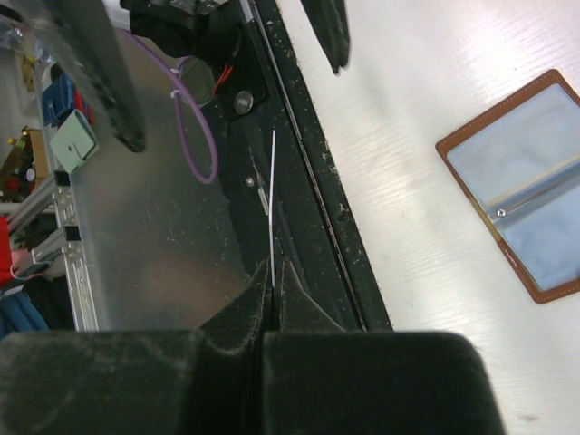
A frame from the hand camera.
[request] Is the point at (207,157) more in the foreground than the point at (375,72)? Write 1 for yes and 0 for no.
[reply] 0
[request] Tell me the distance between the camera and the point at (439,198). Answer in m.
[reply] 0.324 meters
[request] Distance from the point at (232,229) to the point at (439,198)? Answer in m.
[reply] 0.256 meters
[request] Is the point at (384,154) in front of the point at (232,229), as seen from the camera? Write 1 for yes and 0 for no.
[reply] 1
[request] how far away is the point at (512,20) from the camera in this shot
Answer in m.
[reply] 0.293 meters
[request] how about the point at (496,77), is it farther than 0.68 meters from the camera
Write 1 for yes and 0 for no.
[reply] 0
